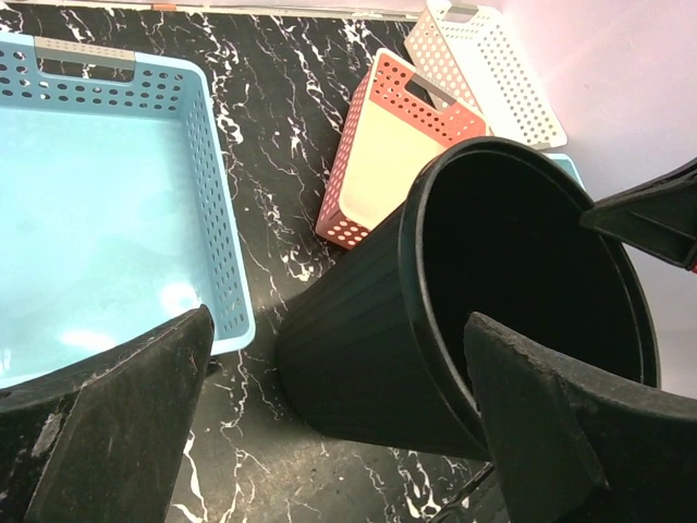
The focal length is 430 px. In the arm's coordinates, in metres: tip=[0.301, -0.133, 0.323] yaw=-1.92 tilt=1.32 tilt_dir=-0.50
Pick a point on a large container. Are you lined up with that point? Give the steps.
Large container: at (485, 236)
Going straight down, the gripper lands at: (174, 398)
Offset right in the picture ≈ 0.227 m
Offset up in the picture ≈ 0.144 m
Picture right, in the arm's axes = (cos(yaw), sin(yaw)) = (cos(-1.92), sin(-1.92)) = (-0.342, -0.940)
Picture up, in the arm's axes = (-sin(yaw), cos(yaw)) = (0.940, -0.342)
Move = offset right * picture right + offset up * picture up = 0.227 * (-0.342, -0.940) + 0.144 * (0.940, -0.342) = (0.058, -0.263) m
New position = tip + move = (0.301, -0.133) + (0.058, -0.263) = (0.359, -0.396) m
Length of the move = sqrt(0.058^2 + (-0.263)^2) = 0.269 m
Lined up (within 0.02 m)? 0.269 >= 0.02, so no
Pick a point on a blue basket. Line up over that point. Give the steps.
Blue basket: at (120, 229)
Going straight down, the gripper lands at: (174, 398)
Offset right in the picture ≈ -0.076 m
Offset up in the picture ≈ 0.157 m
Picture right, in the arm's axes = (cos(yaw), sin(yaw)) = (cos(-1.92), sin(-1.92)) = (-0.342, -0.940)
Picture up, in the arm's axes = (-sin(yaw), cos(yaw)) = (0.940, -0.342)
Move = offset right * picture right + offset up * picture up = -0.076 * (-0.342, -0.940) + 0.157 * (0.940, -0.342) = (0.174, 0.018) m
New position = tip + move = (0.301, -0.133) + (0.174, 0.018) = (0.475, -0.115) m
Length of the move = sqrt(0.174^2 + 0.018^2) = 0.175 m
Lined up already (within 0.02 m)? 0.175 >= 0.02, so no
